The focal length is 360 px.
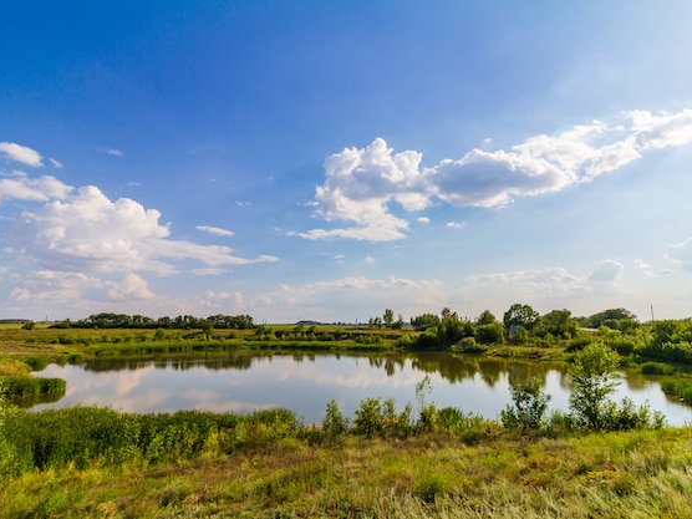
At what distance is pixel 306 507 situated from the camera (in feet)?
24.6

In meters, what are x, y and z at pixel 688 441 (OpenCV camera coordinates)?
(10.02, 5.34, 10.64)

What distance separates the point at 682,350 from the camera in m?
42.4

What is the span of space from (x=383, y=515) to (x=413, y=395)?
81.2 ft

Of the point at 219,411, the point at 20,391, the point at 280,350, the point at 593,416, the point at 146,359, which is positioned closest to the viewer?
the point at 593,416

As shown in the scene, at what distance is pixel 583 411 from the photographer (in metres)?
16.2

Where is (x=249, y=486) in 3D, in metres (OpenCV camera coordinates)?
(-2.41, 5.71, 9.12)

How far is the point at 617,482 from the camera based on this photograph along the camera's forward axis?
711 centimetres

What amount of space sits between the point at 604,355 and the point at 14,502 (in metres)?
20.1

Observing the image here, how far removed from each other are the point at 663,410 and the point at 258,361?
4963 centimetres

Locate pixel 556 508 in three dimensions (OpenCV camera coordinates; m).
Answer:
(3.50, 4.15, 6.04)

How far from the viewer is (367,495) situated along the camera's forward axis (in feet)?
24.9

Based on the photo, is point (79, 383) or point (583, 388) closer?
point (583, 388)

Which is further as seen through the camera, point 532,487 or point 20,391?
point 20,391

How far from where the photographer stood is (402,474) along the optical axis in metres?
9.21

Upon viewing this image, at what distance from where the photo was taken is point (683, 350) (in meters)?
42.1

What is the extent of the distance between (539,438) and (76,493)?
1505 cm

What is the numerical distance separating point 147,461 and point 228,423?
19.4 ft

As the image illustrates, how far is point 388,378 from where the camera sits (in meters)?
40.5

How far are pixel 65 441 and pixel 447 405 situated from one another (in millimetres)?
21729

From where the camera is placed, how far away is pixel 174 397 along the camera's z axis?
3058 centimetres

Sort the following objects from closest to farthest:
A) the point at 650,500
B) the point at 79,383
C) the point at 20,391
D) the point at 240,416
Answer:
the point at 650,500 < the point at 240,416 < the point at 20,391 < the point at 79,383

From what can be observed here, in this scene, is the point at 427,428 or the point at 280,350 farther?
the point at 280,350
